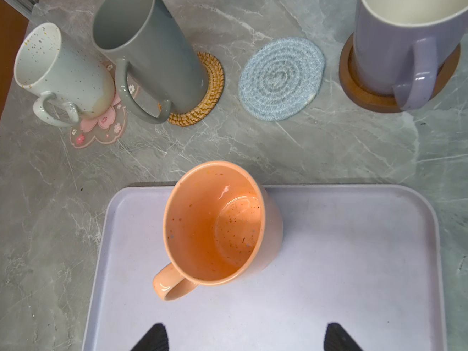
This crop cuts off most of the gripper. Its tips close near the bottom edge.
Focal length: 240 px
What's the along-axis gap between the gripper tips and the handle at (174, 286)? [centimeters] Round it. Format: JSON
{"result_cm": 8}
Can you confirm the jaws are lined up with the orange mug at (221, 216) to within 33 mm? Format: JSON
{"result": false}
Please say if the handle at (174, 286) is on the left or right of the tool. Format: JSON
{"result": "left"}
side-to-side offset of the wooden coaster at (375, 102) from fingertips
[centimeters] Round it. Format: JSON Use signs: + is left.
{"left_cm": -14}
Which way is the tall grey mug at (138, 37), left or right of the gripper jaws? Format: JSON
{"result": "left"}
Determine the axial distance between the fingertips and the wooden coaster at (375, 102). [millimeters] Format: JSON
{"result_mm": 200}
